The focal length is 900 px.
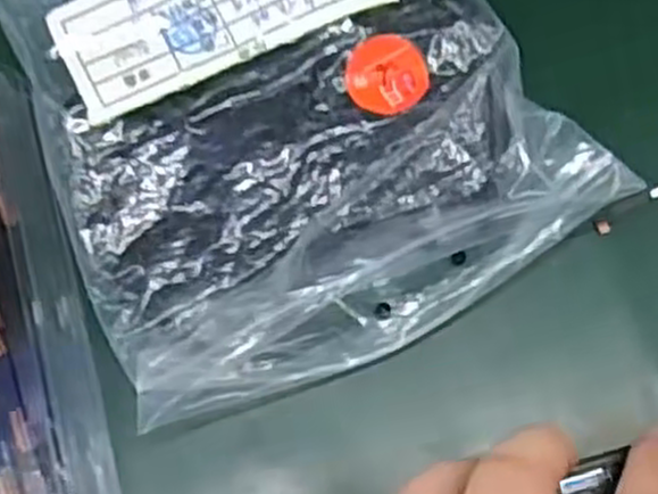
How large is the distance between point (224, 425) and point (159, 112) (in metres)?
0.091

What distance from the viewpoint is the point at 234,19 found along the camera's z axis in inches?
10.42

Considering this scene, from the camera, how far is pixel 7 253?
260mm

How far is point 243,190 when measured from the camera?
256mm

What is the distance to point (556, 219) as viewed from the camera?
244 mm

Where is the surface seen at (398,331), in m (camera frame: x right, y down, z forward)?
(0.019, 0.023, 0.246)

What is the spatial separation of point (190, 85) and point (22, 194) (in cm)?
5.8

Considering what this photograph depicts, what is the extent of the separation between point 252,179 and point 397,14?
0.067m

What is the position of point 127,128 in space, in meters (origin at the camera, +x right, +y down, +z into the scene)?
(-0.057, -0.034, 0.260)

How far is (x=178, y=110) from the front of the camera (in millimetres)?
262

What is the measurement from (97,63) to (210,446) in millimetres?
113

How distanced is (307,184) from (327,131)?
17mm

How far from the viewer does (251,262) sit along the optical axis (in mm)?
253

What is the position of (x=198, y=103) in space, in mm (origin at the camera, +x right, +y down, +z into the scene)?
(-37, -41, 262)

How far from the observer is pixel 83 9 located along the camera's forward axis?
10.39 inches

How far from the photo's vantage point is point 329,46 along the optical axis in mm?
265

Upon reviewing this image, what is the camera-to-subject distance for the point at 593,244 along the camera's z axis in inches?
10.13

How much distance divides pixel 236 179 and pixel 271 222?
0.016m
